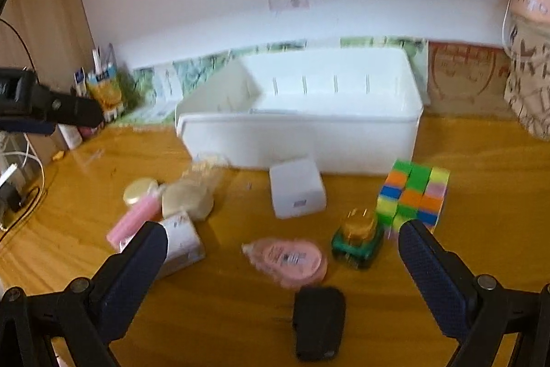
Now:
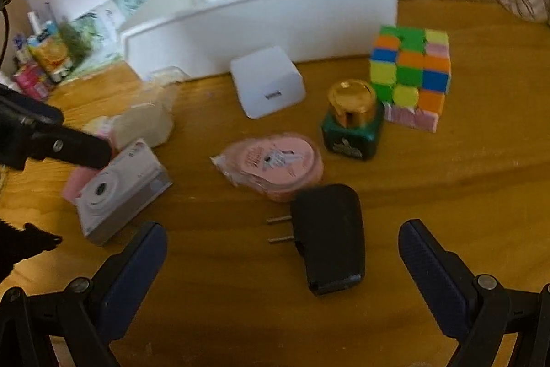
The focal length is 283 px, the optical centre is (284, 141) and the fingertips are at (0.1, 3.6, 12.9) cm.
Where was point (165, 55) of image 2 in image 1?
[215, 143]
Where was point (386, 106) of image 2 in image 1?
[386, 229]
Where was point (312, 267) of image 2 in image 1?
[300, 341]
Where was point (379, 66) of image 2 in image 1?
[384, 200]
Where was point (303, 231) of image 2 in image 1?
[299, 316]
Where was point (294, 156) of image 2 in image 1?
[306, 260]
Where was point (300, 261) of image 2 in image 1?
[293, 336]
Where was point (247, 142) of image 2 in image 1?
[273, 240]
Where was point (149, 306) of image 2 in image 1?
[167, 344]
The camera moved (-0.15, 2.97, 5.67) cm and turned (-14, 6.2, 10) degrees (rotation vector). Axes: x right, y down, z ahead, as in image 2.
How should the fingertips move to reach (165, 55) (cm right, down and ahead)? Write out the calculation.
Same point in image 1: (215, 143)
Lens distortion: too large to triangulate
Depth ≈ 27.4 cm
Right of the camera ≈ -12.8 cm
Down from the camera ≈ -9.3 cm
From the fingertips = (right, down, depth) - fingertips = (-12.8, -9.3, 27.4) - (0.1, 3.6, 12.9) = (-12.9, -12.9, 14.5) cm
Between the fingers? no
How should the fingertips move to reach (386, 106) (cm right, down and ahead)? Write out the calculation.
Same point in image 1: (386, 229)
Lens distortion: too large to triangulate
Depth ≈ 19.2 cm
Right of the camera ≈ 7.3 cm
Down from the camera ≈ -2.5 cm
From the fingertips = (right, down, depth) - fingertips = (7.3, -2.5, 19.2) - (0.1, 3.6, 12.9) = (7.2, -6.1, 6.3) cm
Between the fingers? no
